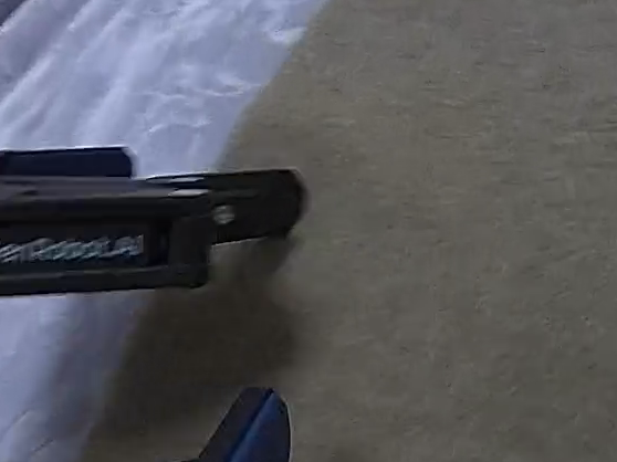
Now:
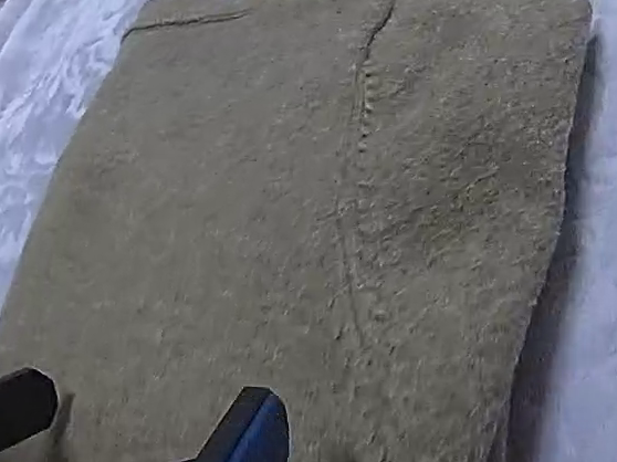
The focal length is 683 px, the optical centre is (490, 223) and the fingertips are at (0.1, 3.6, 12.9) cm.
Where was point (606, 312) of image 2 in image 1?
out of view
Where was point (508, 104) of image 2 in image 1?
out of view
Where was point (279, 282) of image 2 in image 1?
[558, 380]
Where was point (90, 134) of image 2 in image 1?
[294, 82]
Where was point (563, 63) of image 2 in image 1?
out of view
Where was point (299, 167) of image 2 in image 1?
[598, 221]
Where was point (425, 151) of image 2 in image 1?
out of view
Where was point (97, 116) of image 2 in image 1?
[305, 60]
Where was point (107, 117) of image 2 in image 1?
[318, 66]
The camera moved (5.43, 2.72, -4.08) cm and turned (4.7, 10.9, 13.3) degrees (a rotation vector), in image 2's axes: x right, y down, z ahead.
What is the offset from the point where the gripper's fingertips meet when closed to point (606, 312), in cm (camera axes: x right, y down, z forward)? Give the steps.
In image 1: out of view, so can't triangulate
Depth by eye ~ 18.0 cm
Right of the camera = (x - centre x) * depth / focal length = (606 - 490) * 18.0 / 683 = 3.1 cm
Down from the camera = (y - centre y) * depth / focal length = (312 - 223) * 18.0 / 683 = 2.3 cm
From the fingertips = (right, down, depth) - fingertips = (3.1, 2.3, 18.0) - (0.1, 3.6, 12.9) = (3.0, -1.3, 5.1) cm
Is that point where the fingertips would close? no
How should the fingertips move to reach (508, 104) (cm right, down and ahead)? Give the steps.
In image 1: out of view, so can't triangulate
Depth by eye ~ 19.5 cm
Right of the camera = (x - centre x) * depth / focal length = (508 - 490) * 19.5 / 683 = 0.5 cm
Down from the camera = (y - centre y) * depth / focal length = (104 - 223) * 19.5 / 683 = -3.4 cm
From the fingertips = (right, down, depth) - fingertips = (0.5, -3.4, 19.5) - (0.1, 3.6, 12.9) = (0.4, -7.0, 6.6) cm
Is that point where the fingertips would close? no
